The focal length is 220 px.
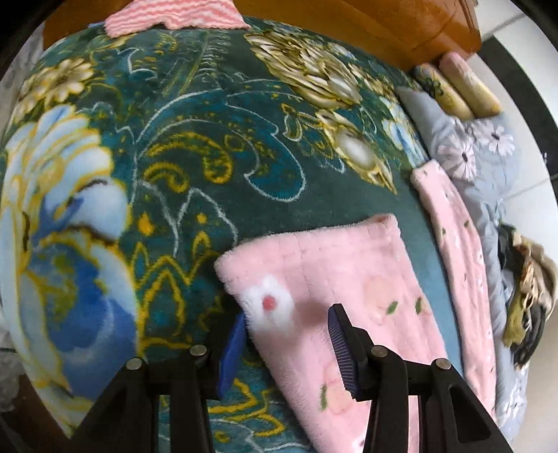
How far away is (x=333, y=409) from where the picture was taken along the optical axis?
107 mm

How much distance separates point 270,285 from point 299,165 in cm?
11.6

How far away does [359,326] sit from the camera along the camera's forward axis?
13.9cm

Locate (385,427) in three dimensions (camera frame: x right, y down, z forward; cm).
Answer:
(2.8, 5.2, 3.5)

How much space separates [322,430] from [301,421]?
0.056 ft

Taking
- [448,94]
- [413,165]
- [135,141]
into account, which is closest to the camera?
[135,141]

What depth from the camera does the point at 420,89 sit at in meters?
0.70

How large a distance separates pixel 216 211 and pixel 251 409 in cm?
12.5

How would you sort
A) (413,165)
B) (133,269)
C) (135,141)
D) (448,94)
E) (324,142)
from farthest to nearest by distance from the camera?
(448,94) → (413,165) → (324,142) → (135,141) → (133,269)

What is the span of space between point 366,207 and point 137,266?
206mm

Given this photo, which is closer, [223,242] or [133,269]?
[133,269]

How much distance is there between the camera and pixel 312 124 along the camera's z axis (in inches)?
8.97

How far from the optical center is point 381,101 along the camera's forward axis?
0.37 meters

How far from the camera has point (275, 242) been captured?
0.13 m

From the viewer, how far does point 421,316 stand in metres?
0.18

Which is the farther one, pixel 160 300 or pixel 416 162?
pixel 416 162

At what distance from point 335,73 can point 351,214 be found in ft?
0.93

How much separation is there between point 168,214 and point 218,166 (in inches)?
2.01

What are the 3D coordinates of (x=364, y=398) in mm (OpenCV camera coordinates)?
(30, 59, 57)

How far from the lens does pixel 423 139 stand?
40.3cm

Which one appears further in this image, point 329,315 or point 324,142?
point 324,142

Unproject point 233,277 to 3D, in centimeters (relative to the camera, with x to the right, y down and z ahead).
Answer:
(-2.4, 2.6, 11.3)

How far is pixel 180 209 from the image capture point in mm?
127
